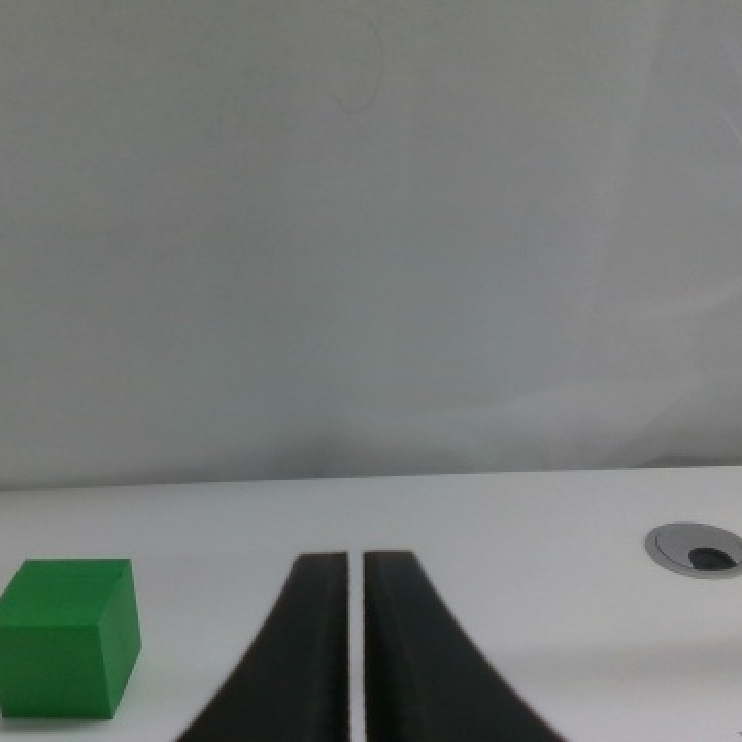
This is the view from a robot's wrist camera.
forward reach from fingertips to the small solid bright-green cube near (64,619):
9 in
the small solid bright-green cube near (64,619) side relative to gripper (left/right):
left
